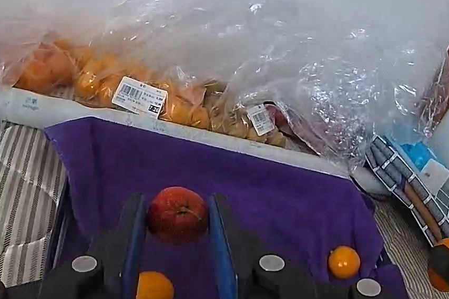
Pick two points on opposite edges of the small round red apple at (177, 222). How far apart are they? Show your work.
Physical size ≈ 2.1 cm
Edges: (177, 186), (177, 244)
Size in pixels = 244 − 186 = 58 px
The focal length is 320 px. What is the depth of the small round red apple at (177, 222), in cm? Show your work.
Depth = focal length × physical size / size in pixels = 320 × 2.1 / 58 = 11.6 cm
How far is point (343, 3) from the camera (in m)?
0.439
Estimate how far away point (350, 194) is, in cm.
35.2
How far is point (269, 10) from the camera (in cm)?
41.7
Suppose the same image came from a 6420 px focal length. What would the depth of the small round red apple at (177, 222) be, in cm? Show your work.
Depth = focal length × physical size / size in pixels = 6420 × 2.1 / 58 = 232.4 cm
